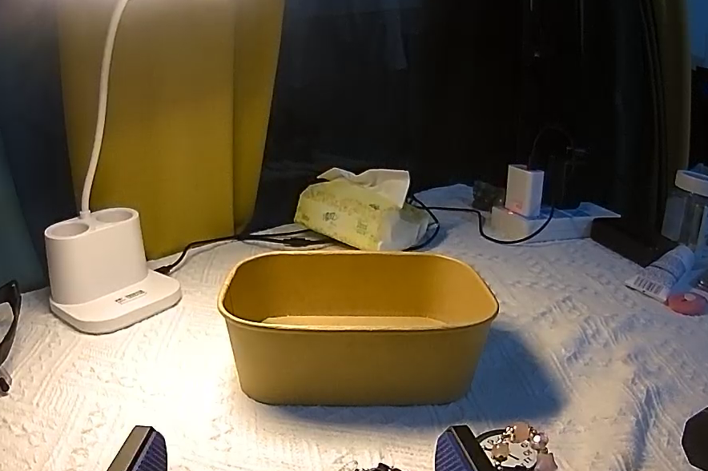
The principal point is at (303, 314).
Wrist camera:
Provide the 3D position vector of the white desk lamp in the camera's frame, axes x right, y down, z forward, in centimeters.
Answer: -16.6, -1.3, 39.5
